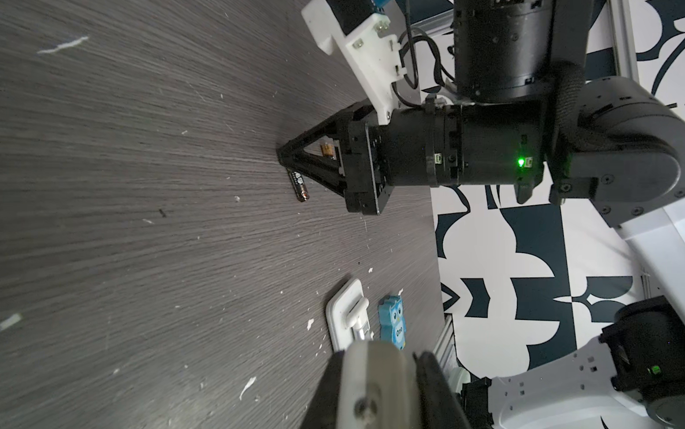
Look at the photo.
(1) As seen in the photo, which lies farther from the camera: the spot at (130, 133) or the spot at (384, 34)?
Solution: the spot at (384, 34)
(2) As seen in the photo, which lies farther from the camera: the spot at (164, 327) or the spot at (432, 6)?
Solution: the spot at (432, 6)
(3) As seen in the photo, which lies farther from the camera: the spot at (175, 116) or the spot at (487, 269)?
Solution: the spot at (487, 269)
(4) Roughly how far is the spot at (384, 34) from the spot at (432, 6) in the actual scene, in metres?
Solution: 0.637 metres
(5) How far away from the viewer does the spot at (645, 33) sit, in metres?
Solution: 0.535 metres
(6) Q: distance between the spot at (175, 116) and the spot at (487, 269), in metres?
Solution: 0.742 metres
